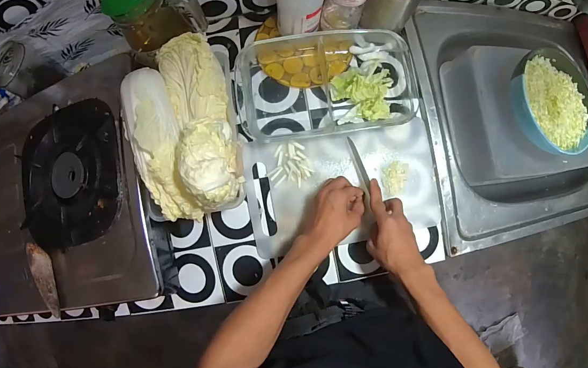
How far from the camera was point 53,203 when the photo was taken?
1.433ft

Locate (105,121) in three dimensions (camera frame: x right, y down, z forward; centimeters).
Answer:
(-28.3, -9.8, 42.8)

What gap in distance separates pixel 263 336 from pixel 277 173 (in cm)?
26.9

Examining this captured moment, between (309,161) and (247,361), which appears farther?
(309,161)

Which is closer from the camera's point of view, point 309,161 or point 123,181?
point 123,181

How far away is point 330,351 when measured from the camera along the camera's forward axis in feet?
1.17

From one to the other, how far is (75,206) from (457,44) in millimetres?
760

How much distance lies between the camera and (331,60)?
55.4 cm

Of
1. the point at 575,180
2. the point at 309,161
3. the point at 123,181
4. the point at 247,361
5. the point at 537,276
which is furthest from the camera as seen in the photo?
the point at 537,276

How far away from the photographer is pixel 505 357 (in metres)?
1.25

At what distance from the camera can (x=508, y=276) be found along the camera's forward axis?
4.275ft

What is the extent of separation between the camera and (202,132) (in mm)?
396

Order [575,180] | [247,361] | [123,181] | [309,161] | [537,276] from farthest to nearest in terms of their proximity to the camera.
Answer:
[537,276], [575,180], [309,161], [123,181], [247,361]

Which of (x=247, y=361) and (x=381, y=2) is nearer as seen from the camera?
(x=247, y=361)

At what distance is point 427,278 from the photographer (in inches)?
16.59

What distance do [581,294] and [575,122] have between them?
1.56 m

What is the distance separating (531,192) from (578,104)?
0.800 ft

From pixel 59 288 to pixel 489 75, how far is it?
2.828ft

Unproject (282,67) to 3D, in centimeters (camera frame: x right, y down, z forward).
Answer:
(-2.3, -20.4, 55.3)

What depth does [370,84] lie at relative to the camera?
520 millimetres

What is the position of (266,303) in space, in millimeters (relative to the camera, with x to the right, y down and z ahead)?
(-36, 146, 389)

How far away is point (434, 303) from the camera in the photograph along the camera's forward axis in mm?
397

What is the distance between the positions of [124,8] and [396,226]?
0.48 metres
